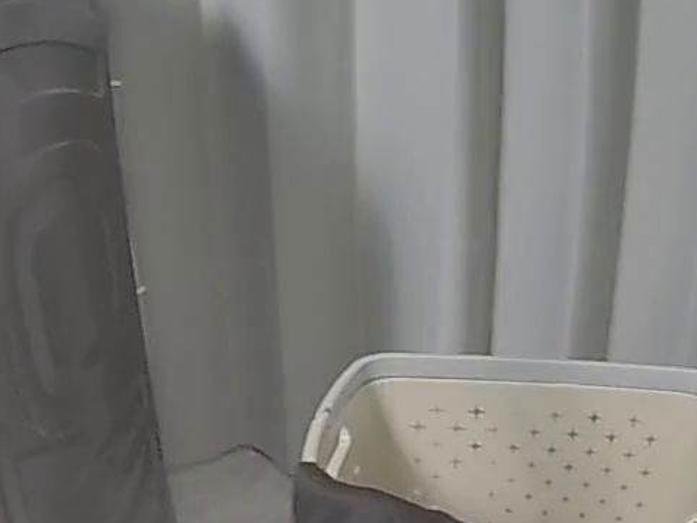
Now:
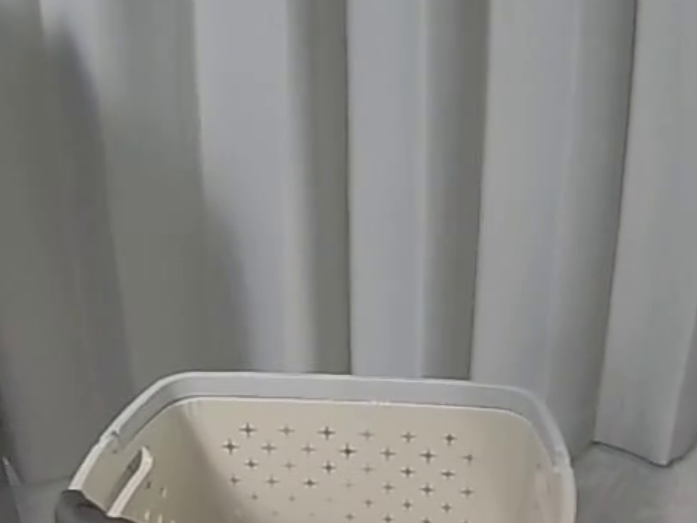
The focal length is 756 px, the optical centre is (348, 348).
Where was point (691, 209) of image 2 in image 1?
out of view
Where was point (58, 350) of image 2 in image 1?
[204, 335]
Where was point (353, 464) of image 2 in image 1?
[538, 444]
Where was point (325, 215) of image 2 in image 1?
[480, 207]
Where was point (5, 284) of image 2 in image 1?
[158, 267]
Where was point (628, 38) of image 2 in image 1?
out of view
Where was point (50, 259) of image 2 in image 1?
[201, 244]
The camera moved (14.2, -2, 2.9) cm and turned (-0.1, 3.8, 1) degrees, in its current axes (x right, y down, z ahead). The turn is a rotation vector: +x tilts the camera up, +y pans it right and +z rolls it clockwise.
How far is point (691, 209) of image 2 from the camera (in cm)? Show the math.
Match in image 1: out of view, so can't triangulate
Depth by eye ≈ 100.6 cm
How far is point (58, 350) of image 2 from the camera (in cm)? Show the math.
Match in image 1: (204, 335)
Lens distortion: too large to triangulate
Depth by eye ≈ 110.2 cm
